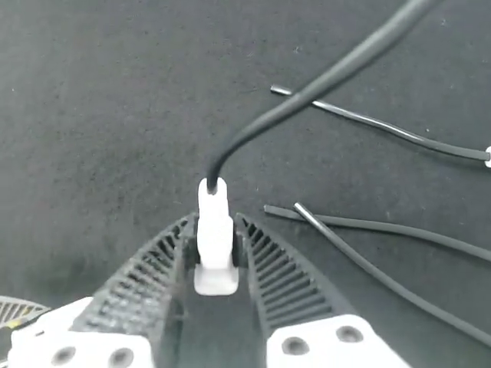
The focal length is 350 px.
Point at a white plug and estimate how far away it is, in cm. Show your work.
Location: (215, 234)
Edges: (197, 236), (233, 236)
Span in pixels = 233 - 197 = 36 px
Physical span ≈ 1.3 cm
Depth = focal length × physical span / span in pixels = 350 × 1.3 / 36 = 12.6 cm
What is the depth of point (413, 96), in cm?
21.5
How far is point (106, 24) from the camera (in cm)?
28.1
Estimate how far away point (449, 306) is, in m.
0.170
